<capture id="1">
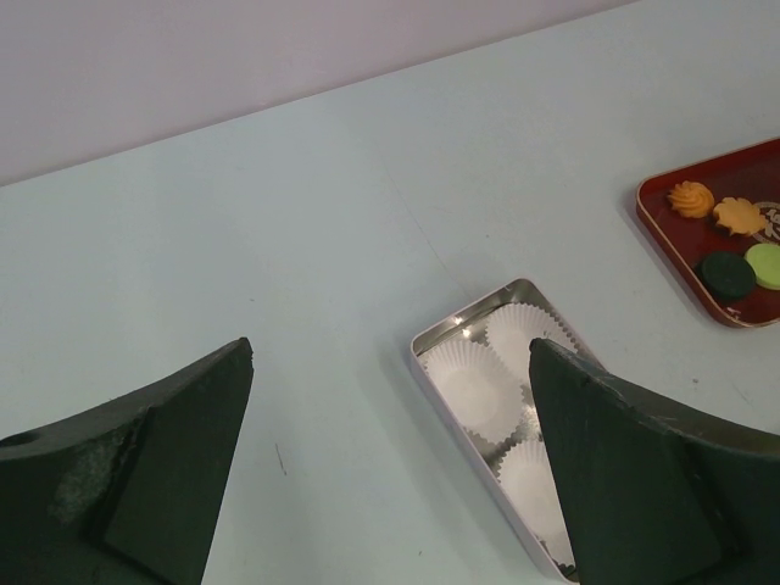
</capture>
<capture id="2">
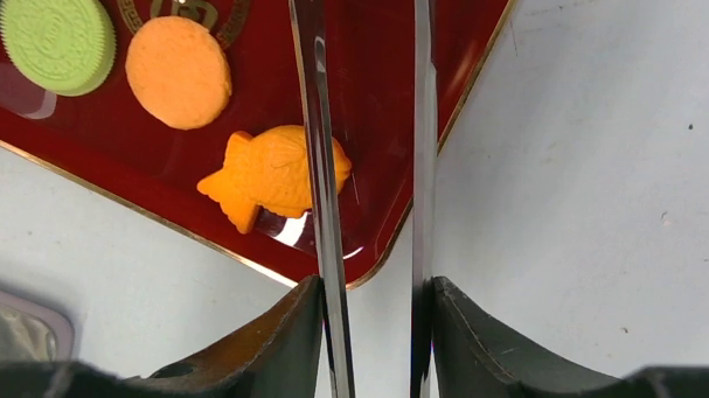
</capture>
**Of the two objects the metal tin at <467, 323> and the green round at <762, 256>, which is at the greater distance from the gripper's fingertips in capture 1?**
The green round

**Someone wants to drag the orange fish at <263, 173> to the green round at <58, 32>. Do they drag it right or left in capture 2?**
Left

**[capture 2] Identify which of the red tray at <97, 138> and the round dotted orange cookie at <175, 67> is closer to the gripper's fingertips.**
The round dotted orange cookie

